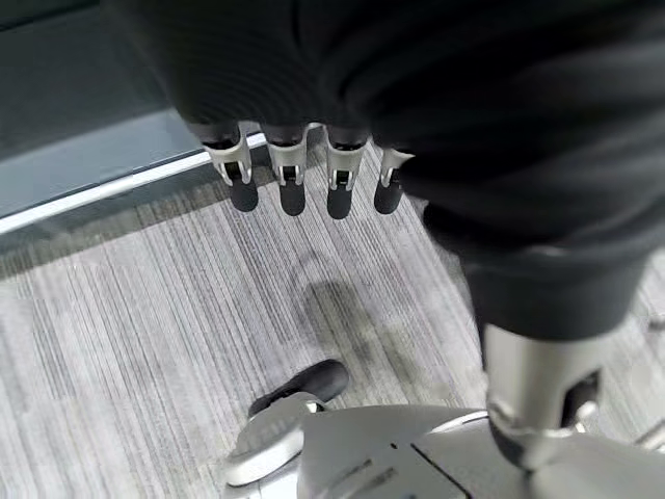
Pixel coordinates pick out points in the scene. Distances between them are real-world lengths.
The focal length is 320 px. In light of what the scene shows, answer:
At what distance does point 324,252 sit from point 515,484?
537mm

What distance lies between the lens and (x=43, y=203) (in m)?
0.436

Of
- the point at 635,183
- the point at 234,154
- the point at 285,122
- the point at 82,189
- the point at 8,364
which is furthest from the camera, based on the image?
the point at 8,364

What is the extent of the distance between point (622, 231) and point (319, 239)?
0.593m

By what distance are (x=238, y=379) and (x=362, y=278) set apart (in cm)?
29.0

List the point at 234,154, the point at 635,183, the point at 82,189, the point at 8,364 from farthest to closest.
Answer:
the point at 8,364 → the point at 82,189 → the point at 234,154 → the point at 635,183

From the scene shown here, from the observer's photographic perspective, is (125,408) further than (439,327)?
No

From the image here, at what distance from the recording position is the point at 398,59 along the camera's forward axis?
0.178 feet

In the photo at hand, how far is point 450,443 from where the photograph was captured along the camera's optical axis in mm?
151

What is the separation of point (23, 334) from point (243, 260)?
14.54 inches

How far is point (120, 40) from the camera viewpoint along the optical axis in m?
0.507

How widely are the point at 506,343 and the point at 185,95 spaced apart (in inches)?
3.95

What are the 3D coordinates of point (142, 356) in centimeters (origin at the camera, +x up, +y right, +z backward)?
(-14.8, -33.2, -54.7)

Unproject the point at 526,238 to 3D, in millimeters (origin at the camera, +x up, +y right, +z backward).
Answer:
(5, 33, -57)

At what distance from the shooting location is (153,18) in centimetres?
6.3

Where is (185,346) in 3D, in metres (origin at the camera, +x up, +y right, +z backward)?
(-0.135, -0.266, -0.560)

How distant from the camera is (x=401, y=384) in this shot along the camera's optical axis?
60.4 centimetres

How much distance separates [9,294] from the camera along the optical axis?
1.764 feet

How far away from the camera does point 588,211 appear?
0.170 feet

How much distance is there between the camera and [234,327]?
579 mm

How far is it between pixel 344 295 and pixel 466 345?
26.0 cm

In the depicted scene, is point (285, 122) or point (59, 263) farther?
point (59, 263)
